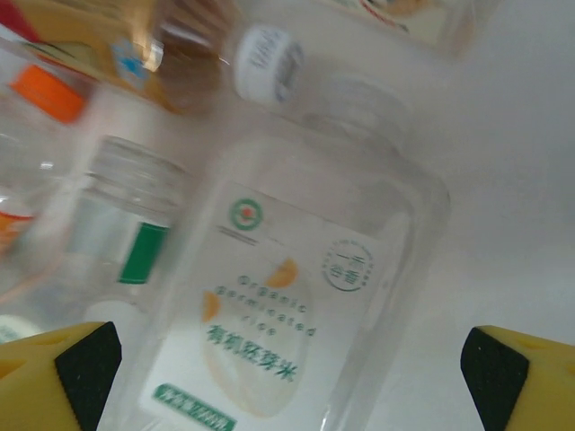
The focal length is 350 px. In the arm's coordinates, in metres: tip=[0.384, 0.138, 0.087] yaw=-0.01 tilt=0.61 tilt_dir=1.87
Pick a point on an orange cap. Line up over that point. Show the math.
Orange cap: pixel (44, 91)
Spot straight below the gripper: (305, 324)
Gap right in the picture ≈ -0.136 m
Gap up in the picture ≈ 0.104 m
Picture right, in the arm's axes = (cos(yaw), sin(yaw)) = (cos(-0.01), sin(-0.01)) = (1.000, -0.010)
Picture up, in the arm's axes = (-sin(yaw), cos(yaw)) = (0.010, 1.000)
Move = gap right × picture right + gap up × picture up = -0.136 × (1.000, -0.010) + 0.104 × (0.010, 1.000) = (-0.135, 0.105) m
Target = tip + move = (0.384, 0.138) + (-0.135, 0.105) = (0.249, 0.243) m
Distance to move = √((-0.135)² + 0.105²) = 0.171 m
Lined up to begin with (within 0.02 m)? 0.171 ≥ 0.02, so no
